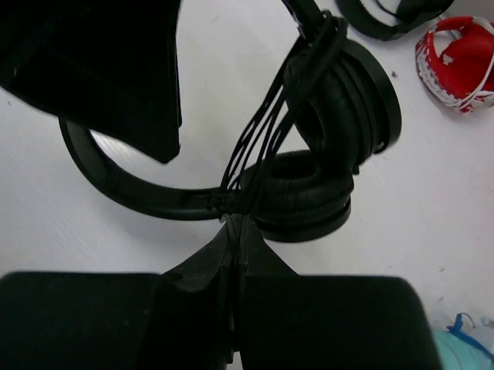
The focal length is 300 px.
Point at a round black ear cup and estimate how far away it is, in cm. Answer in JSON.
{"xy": [304, 206], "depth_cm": 16.7}
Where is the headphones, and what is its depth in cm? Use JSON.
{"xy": [347, 116], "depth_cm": 15.2}
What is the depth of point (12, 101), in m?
0.29
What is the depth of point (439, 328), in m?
0.38
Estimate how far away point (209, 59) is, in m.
0.36
